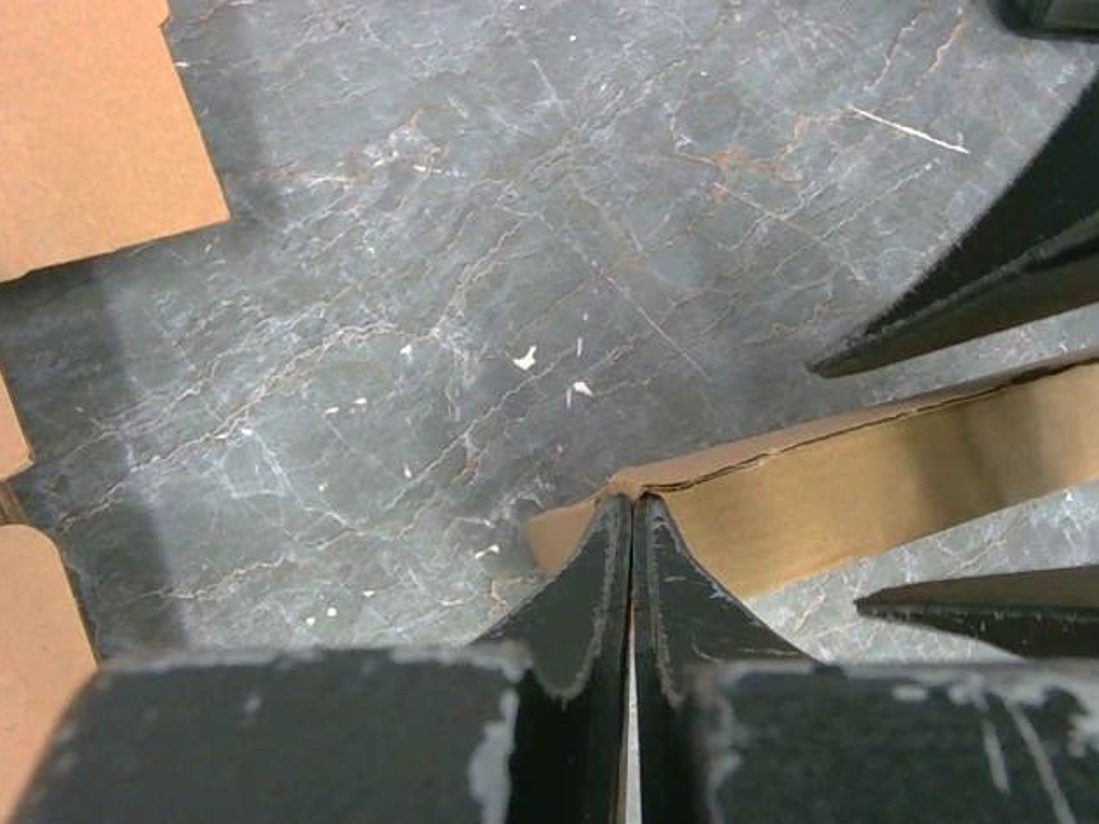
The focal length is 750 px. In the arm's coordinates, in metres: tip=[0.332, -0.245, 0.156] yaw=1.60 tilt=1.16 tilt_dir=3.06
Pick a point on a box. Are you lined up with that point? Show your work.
Box: at (49, 152)
Spot straight below the gripper: (547, 566)
Gap right in the image ≈ -0.159 m
Gap up in the image ≈ 0.116 m
Image right, in the arm's axes = (cos(yaw), sin(yaw)) = (cos(1.60), sin(1.60)) = (-0.029, 1.000)
Image up, in the arm's axes = (-sin(yaw), cos(yaw)) = (-1.000, -0.029)
Move = gap right × image right + gap up × image up = -0.159 × (-0.029, 1.000) + 0.116 × (-1.000, -0.029) = (-0.111, -0.162) m
New position = tip + move = (0.332, -0.245) + (-0.111, -0.162) = (0.221, -0.407) m
Length of the move = √((-0.111)² + (-0.162)²) = 0.196 m
Lined up (within 0.02 m)? 0.196 ≥ 0.02, so no
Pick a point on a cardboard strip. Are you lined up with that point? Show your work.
Cardboard strip: at (797, 499)
Spot straight below the gripper: (547, 566)
Gap right in the image ≈ 0.040 m
Gap up in the image ≈ 0.006 m
Image right, in the arm's axes = (cos(yaw), sin(yaw)) = (cos(1.60), sin(1.60)) = (-0.029, 1.000)
Image up, in the arm's axes = (-sin(yaw), cos(yaw)) = (-1.000, -0.029)
Move = gap right × image right + gap up × image up = 0.040 × (-0.029, 1.000) + 0.006 × (-1.000, -0.029) = (-0.007, 0.040) m
New position = tip + move = (0.332, -0.245) + (-0.007, 0.040) = (0.325, -0.205) m
Length of the move = √((-0.007)² + 0.040²) = 0.041 m
Lined up (within 0.02 m)? 0.041 ≥ 0.02, so no
